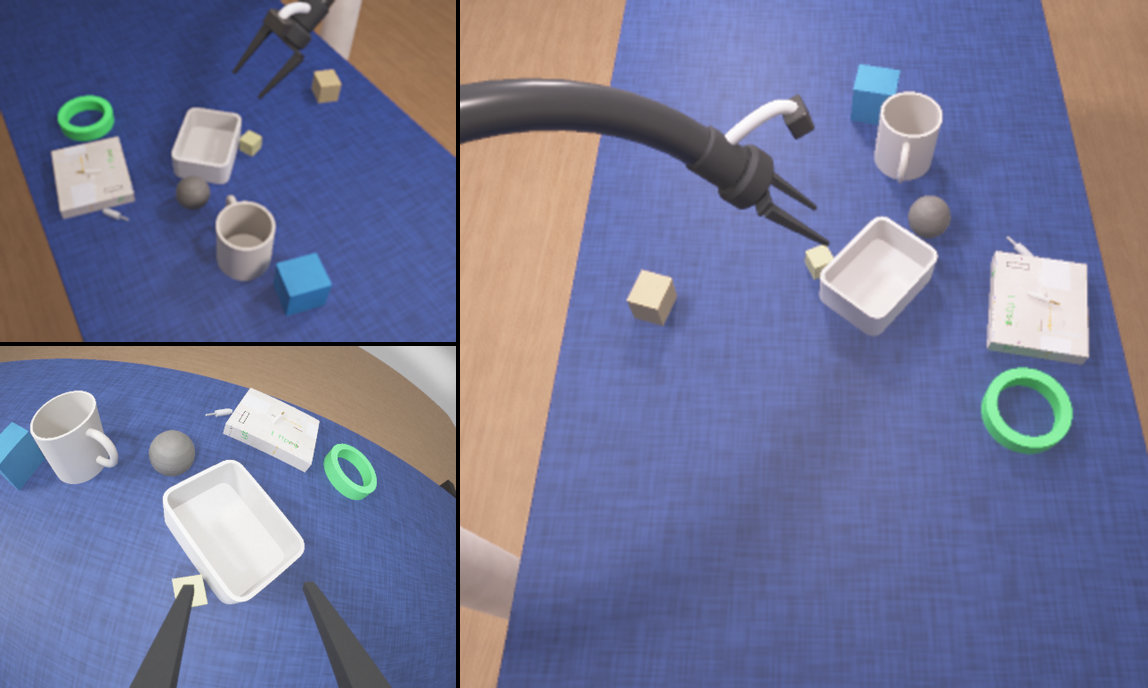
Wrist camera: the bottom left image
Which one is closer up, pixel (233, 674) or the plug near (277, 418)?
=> Pixel (233, 674).
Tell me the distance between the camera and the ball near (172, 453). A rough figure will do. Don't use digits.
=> Twenty-four centimetres.
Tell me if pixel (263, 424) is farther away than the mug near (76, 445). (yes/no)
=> Yes.
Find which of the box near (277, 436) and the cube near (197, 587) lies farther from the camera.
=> The box.
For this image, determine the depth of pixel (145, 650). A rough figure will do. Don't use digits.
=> Twenty centimetres.
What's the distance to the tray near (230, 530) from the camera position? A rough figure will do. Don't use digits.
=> Twenty-seven centimetres.
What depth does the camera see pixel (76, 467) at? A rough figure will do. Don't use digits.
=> Twenty-three centimetres.
